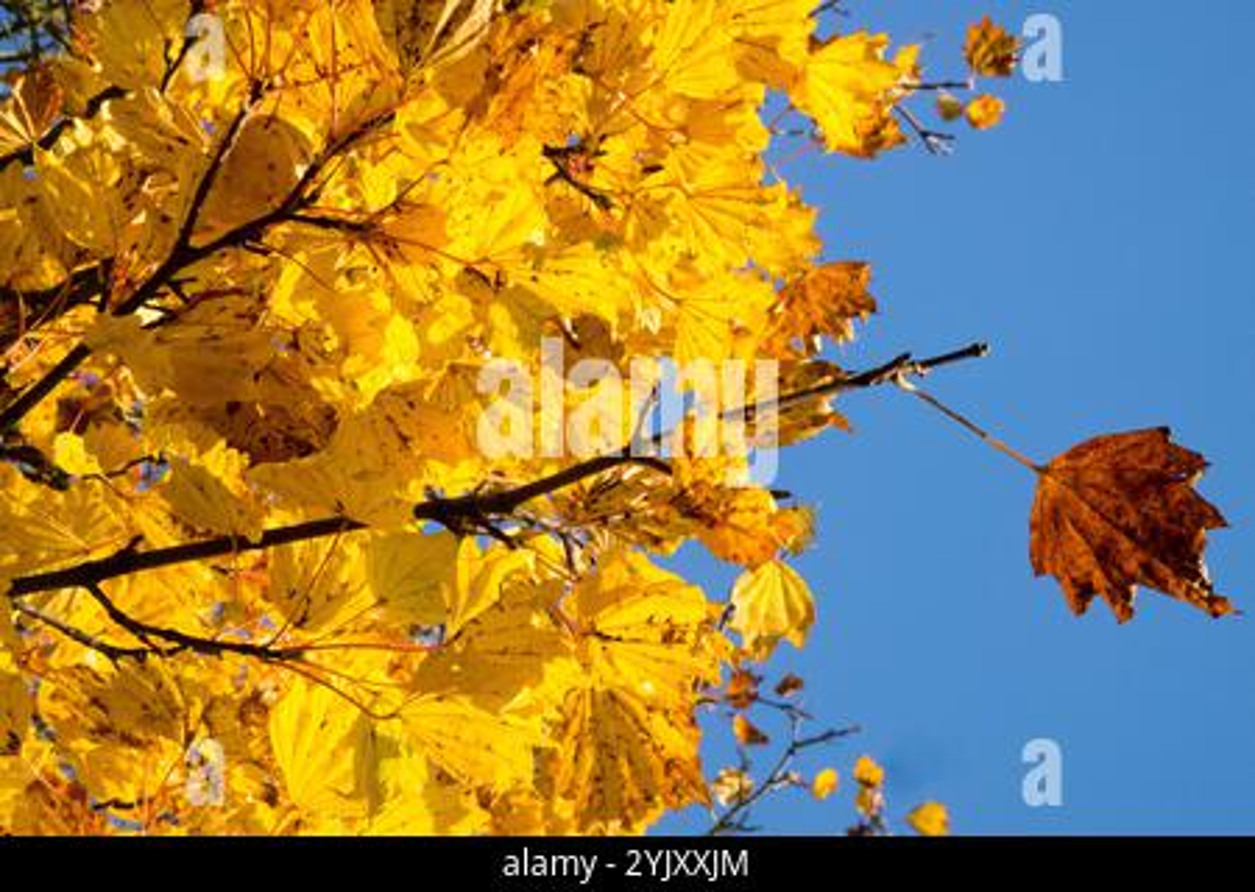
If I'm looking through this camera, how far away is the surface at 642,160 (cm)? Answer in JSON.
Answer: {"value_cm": 93.4}
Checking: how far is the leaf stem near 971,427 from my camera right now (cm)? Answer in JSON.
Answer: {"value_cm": 84.4}
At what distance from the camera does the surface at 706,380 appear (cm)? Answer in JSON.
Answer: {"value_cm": 90.9}
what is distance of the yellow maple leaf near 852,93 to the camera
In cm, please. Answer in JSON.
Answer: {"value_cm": 99.6}
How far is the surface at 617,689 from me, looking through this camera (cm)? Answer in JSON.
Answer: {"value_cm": 89.8}
